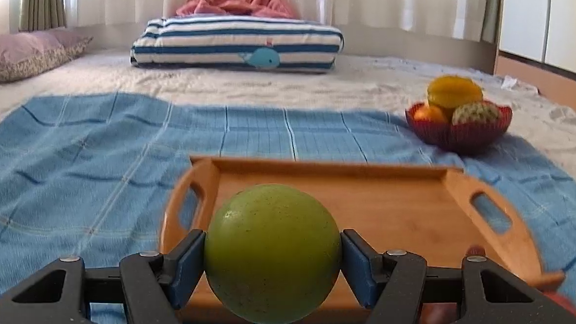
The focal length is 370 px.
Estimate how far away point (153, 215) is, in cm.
36.4
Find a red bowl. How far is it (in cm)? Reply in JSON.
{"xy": [458, 133], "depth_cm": 58.9}
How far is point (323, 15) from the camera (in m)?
1.63
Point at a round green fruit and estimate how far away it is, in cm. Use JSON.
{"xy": [272, 231], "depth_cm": 12.2}
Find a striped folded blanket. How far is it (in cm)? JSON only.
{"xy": [238, 45], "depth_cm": 115.7}
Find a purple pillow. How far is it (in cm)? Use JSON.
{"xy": [18, 55], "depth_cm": 105.9}
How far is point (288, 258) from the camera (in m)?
0.12
